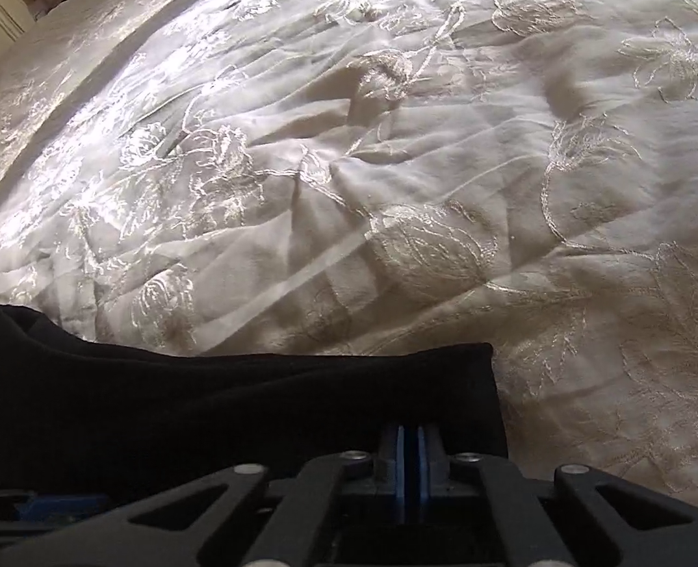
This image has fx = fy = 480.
> Would you say the pants located at column 203, row 410 lies more than 20 inches from where the camera is?
A. No B. Yes
A. No
> Compare the bedspread located at column 593, row 151 with pixel column 225, row 349: which one is closer to the camera?
A. the bedspread located at column 593, row 151 B. pixel column 225, row 349
A. the bedspread located at column 593, row 151
> Which one is farther, camera-wise: pixel column 99, row 469 or pixel column 656, row 208?
A. pixel column 99, row 469 B. pixel column 656, row 208
A. pixel column 99, row 469
> Please estimate how far the bedspread located at column 593, row 151 lies from pixel column 688, row 562.
A. 13.6 inches B. 2.5 inches C. 4.4 inches D. 7.7 inches
D. 7.7 inches
> Estimate depth: pixel column 466, row 515.
A. 3.3 inches B. 1.8 inches C. 6.1 inches
A. 3.3 inches
> What's the camera's distance to pixel column 197, row 271?
A. 105.1 inches B. 10.8 inches C. 23.1 inches D. 49.2 inches
B. 10.8 inches
